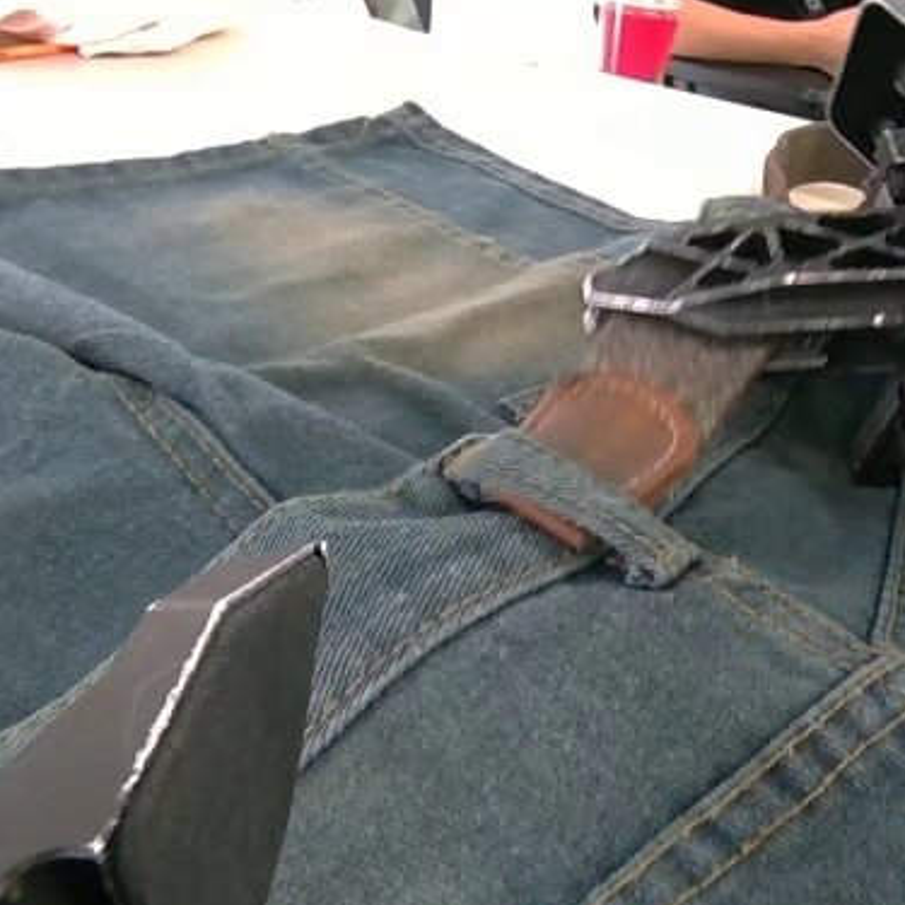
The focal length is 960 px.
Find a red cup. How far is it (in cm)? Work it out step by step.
Location: (638, 22)
Opposite edges: (602, 29), (671, 41)
Span in the image = sqrt((671 - 602)^2 + (41 - 29)^2) = 70 px
Real span: about 7.5 cm
Depth = focal length * real span / span in the image = 960 * 7.5 / 70 = 102.9 cm
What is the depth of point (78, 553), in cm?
19.3
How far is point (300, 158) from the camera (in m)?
0.423
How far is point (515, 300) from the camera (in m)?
0.327
